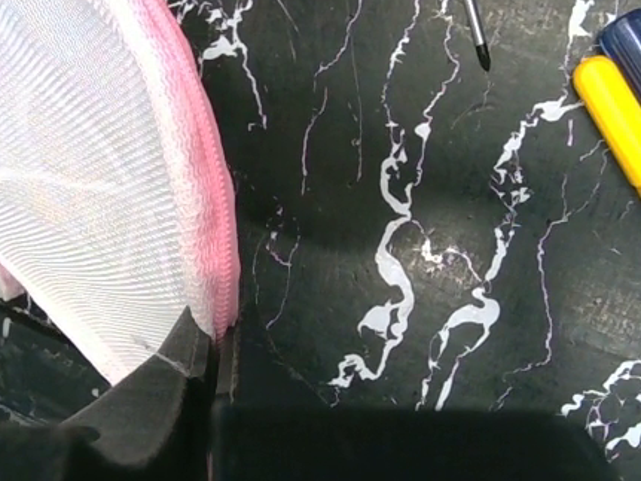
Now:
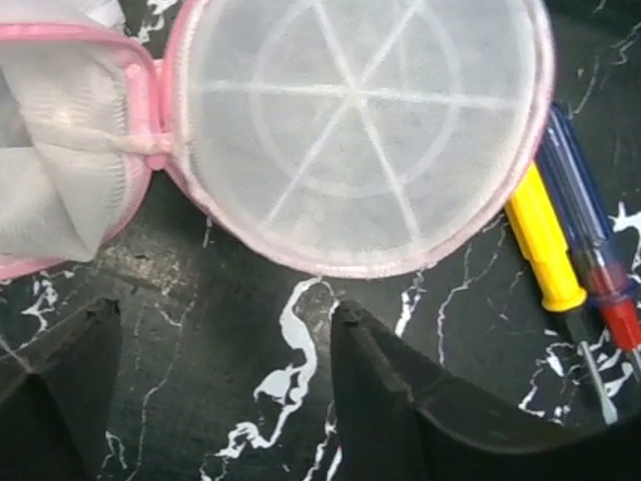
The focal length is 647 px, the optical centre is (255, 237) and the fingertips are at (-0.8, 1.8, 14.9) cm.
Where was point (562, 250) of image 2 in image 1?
out of view
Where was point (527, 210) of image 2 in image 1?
[612, 128]
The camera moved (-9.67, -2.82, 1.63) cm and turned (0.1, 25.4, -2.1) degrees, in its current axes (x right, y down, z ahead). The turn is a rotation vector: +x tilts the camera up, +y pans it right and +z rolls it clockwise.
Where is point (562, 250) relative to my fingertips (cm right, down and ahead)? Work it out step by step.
In image 1: out of view, so can't triangulate
Estimated depth: about 28.8 cm
Right of the camera = (x - centre x) * depth / focal length = (562 - 255) * 28.8 / 647 = 13.7 cm
Down from the camera = (y - centre y) * depth / focal length = (250 - 237) * 28.8 / 647 = 0.6 cm
From the fingertips = (right, down, depth) - fingertips = (13.7, 0.6, 28.8) - (-0.8, 1.8, 14.9) = (14.5, -1.2, 13.9) cm
Would the fingertips close on that exact spot? no
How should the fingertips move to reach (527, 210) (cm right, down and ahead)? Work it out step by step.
In image 1: (612, 128)
Lens distortion: small
Corrected for the turn = (612, 128) rotated by (-0.1, -25.4, 2.1) degrees = (298, 149)
Shift in x = 298 - 527 = -229 px
Pixels from centre = 298 - 255 = 43 px
Depth = (focal length * move right - pixels from centre * move ahead) / shift = (647 * (-9.67) - 43 * 1.63) / (-229) = (-6256.49 - 70.09) / (-229) = -6326.58 / (-229) = 27.6 cm
Right of the camera = (x - centre x) * depth / focal length = (527 - 255) * 27.6 / 647 = 11.6 cm
Down from the camera = (y - centre y) * depth / focal length = (210 - 237) * 27.6 / 647 = -1.2 cm
From the fingertips = (right, down, depth) - fingertips = (11.6, -1.2, 27.6) - (-0.8, 1.8, 14.9) = (12.4, -3.0, 12.7) cm
Would the fingertips close on that exact spot? no
